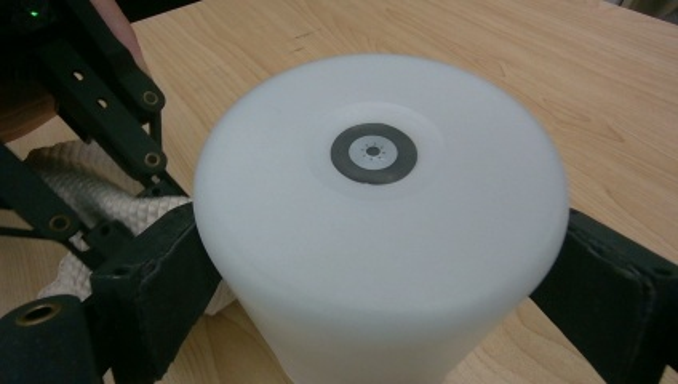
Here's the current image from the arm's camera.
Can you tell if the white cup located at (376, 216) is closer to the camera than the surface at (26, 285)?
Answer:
yes
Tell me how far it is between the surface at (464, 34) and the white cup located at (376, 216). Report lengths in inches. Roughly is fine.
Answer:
approximately 13 inches
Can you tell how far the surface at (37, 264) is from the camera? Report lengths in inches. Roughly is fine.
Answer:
approximately 8 inches
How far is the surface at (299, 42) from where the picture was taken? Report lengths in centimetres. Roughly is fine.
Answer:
approximately 34 centimetres
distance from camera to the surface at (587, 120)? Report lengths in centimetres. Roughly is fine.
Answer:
approximately 25 centimetres
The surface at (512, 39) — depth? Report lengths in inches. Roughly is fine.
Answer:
approximately 13 inches
